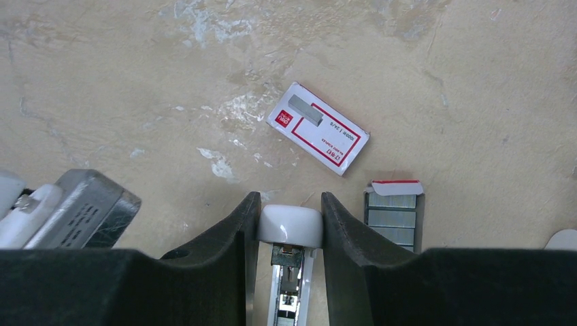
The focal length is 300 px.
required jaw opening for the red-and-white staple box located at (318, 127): 1.4 inches.
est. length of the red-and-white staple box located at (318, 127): 2.7 inches.
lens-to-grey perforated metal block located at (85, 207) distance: 4.3 inches.
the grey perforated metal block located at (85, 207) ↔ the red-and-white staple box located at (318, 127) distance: 5.8 inches.
